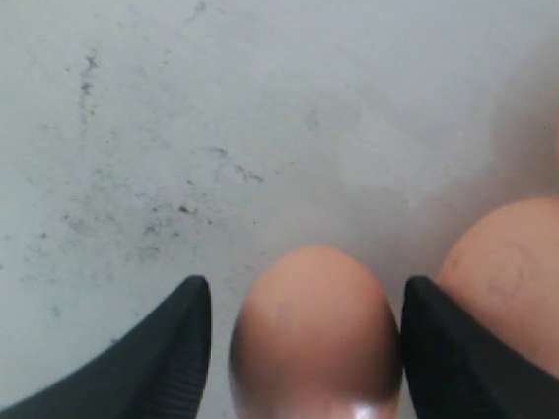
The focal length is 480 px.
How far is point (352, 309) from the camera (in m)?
0.107
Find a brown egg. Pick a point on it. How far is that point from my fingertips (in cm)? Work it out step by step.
Where the fingertips would meet: at (312, 309), depth ≈ 12.0 cm
Brown egg: at (316, 369), depth ≈ 10.1 cm
Forward = object depth - fingertip depth = 10.1 - 12.0 = -1.9 cm
Right of the fingertips ≈ 0.1 cm
Down from the fingertips ≈ 0.7 cm
Distance = √(forward² + right² + down²) = √((-1.9)² + 0.1² + 0.7²) = 2.0 cm
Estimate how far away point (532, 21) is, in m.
0.134
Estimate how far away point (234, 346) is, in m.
0.111
